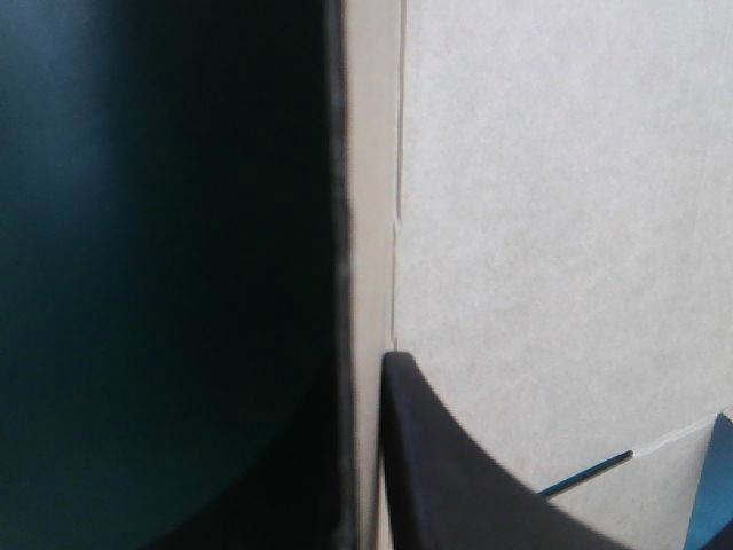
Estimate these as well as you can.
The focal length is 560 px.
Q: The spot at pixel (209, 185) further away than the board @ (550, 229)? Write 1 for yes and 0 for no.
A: 0
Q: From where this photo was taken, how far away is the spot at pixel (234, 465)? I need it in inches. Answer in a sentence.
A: The z-distance from the camera to the spot at pixel (234, 465) is 5.7 in.
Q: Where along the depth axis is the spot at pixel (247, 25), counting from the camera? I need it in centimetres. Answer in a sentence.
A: From where the picture was taken, the spot at pixel (247, 25) is about 11.9 cm away.
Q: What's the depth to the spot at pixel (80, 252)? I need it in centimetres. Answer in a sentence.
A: Measured from the camera, the spot at pixel (80, 252) is 11.4 cm away.
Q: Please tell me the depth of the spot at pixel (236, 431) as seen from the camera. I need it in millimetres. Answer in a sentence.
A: The spot at pixel (236, 431) is at a depth of 142 mm.
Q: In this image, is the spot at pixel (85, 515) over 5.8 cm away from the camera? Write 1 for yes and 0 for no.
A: 1
